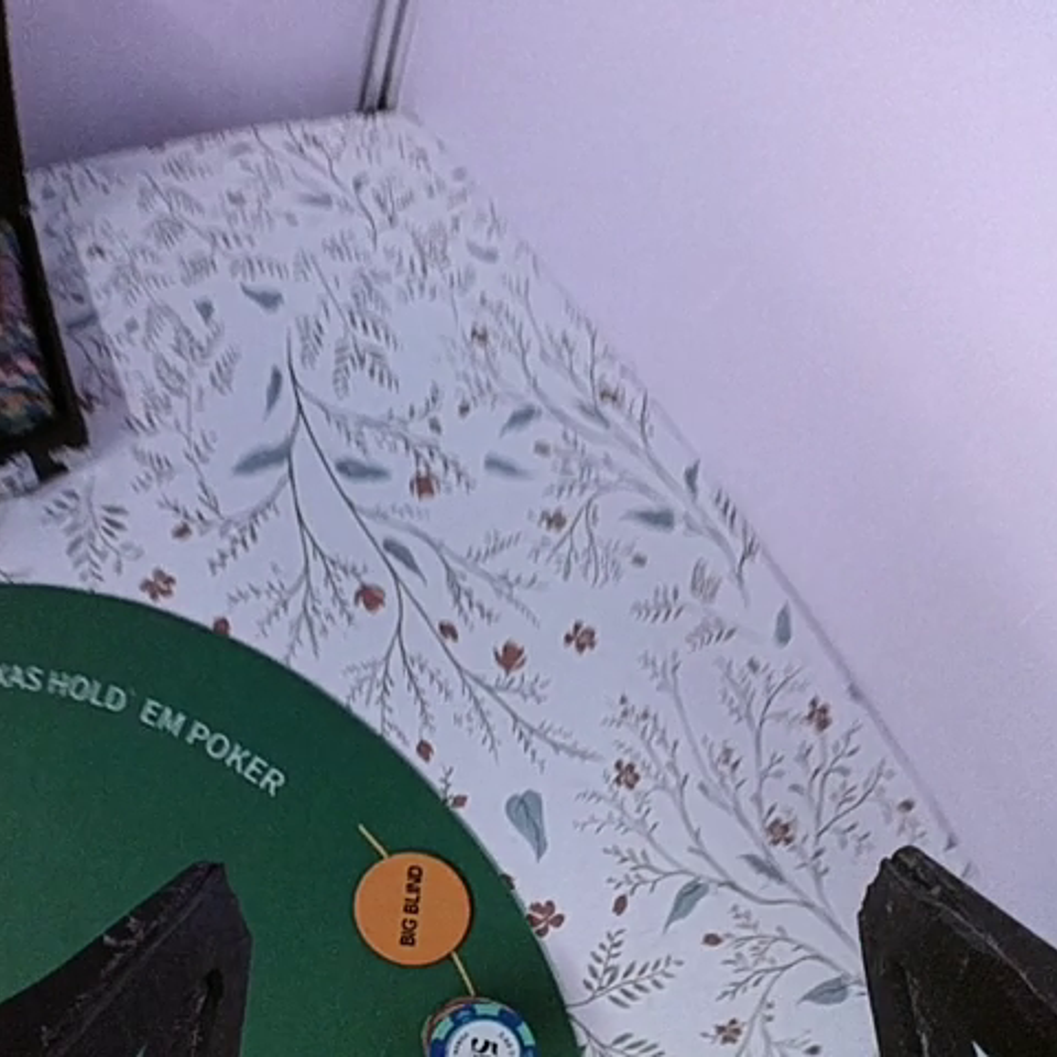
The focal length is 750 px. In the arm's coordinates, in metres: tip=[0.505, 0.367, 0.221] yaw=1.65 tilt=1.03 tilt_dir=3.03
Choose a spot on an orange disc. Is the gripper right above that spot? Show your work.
Orange disc: pixel (412, 897)
Going straight down, the gripper lands at: (398, 933)
Offset right in the image: about 0.006 m
Offset up in the image: about 0.017 m
Image right, in the arm's axes = (cos(yaw), sin(yaw)) = (cos(1.65), sin(1.65)) = (-0.079, 0.997)
Image up, in the arm's axes = (-sin(yaw), cos(yaw)) = (-0.997, -0.079)
Move = offset right * image right + offset up * image up = 0.006 * (-0.079, 0.997) + 0.017 * (-0.997, -0.079) = (-0.017, 0.005) m
Goal = tip + move = (0.505, 0.367) + (-0.017, 0.005) = (0.488, 0.372) m
Length of the move = sqrt((-0.017)^2 + 0.005^2) = 0.018 m
Lined up (within 0.02 m)? 0.018 < 0.02, so yes
